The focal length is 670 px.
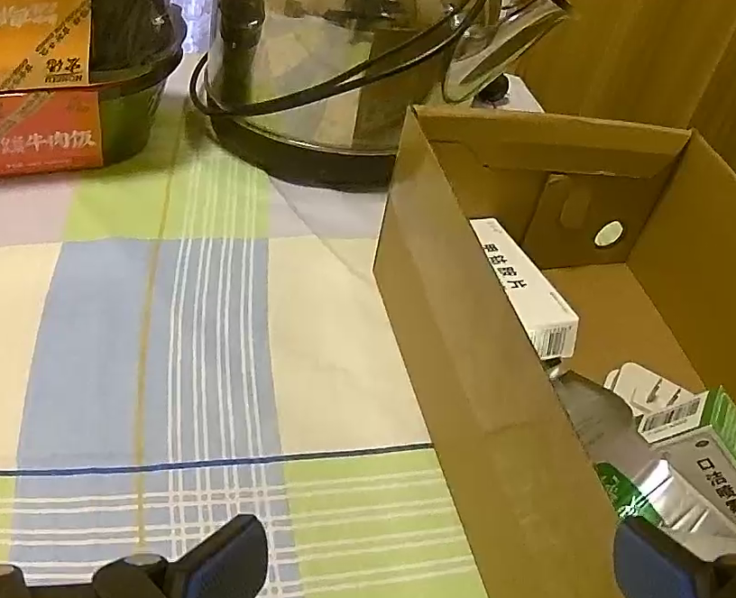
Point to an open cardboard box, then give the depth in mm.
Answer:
(482, 365), 288 mm

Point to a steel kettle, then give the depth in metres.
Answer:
(349, 30), 0.435 metres

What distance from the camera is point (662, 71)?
2.459 ft

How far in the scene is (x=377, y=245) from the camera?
1.553ft

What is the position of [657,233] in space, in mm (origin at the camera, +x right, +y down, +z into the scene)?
(213, -52, 466)

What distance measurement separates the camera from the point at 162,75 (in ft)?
1.46

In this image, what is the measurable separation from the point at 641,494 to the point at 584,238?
0.26 metres

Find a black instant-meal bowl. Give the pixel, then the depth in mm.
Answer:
(50, 48), 385 mm

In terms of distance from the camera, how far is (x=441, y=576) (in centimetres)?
30.8

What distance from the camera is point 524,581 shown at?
0.26 m

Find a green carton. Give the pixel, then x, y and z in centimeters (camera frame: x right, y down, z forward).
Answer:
[725, 483], at (16.7, 8.5, 27.6)

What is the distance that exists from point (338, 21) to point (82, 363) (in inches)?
10.75

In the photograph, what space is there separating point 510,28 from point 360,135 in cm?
13.3

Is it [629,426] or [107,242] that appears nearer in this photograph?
[629,426]

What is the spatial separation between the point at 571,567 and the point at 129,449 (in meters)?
0.23

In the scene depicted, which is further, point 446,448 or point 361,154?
point 361,154

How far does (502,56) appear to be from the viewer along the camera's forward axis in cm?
43.5

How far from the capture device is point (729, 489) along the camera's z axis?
0.28m

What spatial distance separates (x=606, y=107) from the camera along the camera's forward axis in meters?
0.78

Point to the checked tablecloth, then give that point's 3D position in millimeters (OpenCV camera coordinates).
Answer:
[4, 347], at (-219, 24, 361)

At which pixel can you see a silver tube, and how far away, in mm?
(645,492), 249 mm

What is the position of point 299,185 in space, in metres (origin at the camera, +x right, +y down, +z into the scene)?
(-0.053, -0.087, 0.507)

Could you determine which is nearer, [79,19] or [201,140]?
[79,19]
